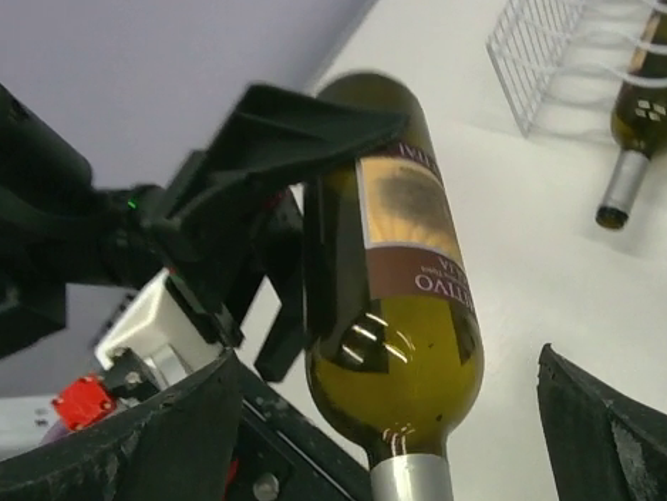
[request] In this gripper-camera shot, is the wine bottle near (393, 329) positioned more than 10 cm from the fingertips, measured point to point? Yes or no?
[reply] no
[request] What displacement of the wine bottle near (393, 329), in camera-frame left/right, up/down and forward/back, would make it coincide with the label near (414, 258)? Measure in cm.
[reply] right by 0.8 cm, up by 2.7 cm and forward by 1.7 cm
